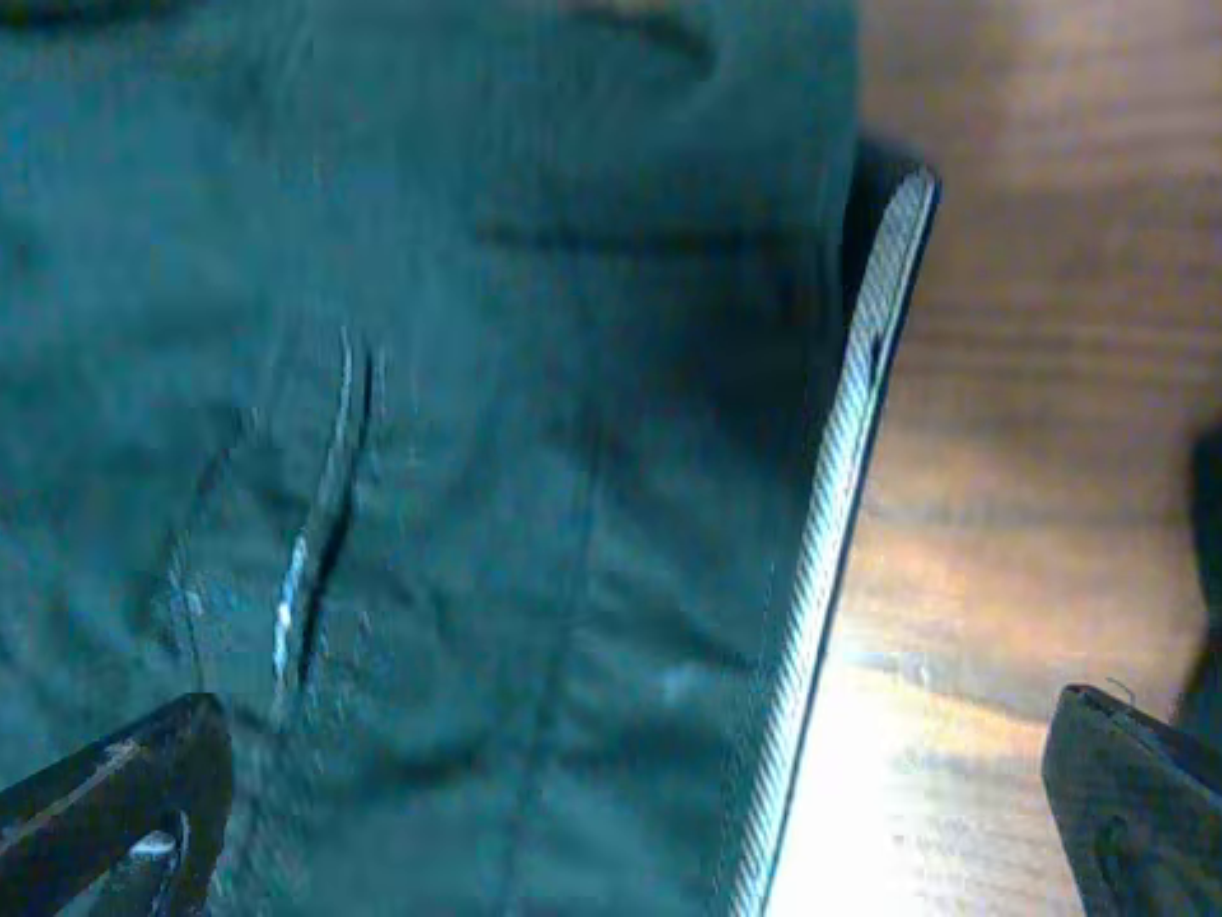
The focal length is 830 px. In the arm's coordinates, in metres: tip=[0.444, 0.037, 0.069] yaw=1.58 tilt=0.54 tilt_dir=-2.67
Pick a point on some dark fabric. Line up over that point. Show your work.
Dark fabric: at (337, 304)
Where the gripper would land: (730, 643)
Gap right in the image ≈ -0.092 m
Gap up in the image ≈ 0.075 m
Image right, in the arm's axes = (cos(yaw), sin(yaw)) = (cos(1.58), sin(1.58)) = (-0.009, 1.000)
Image up, in the arm's axes = (-sin(yaw), cos(yaw)) = (-1.000, -0.009)
Move = gap right × image right + gap up × image up = -0.092 × (-0.009, 1.000) + 0.075 × (-1.000, -0.009) = (-0.074, -0.093) m
Goal = tip + move = (0.444, 0.037) + (-0.074, -0.093) = (0.370, -0.056) m
Length of the move = √((-0.074)² + (-0.093)²) = 0.119 m
Lined up already (within 0.02 m)? 0.119 ≥ 0.02, so no
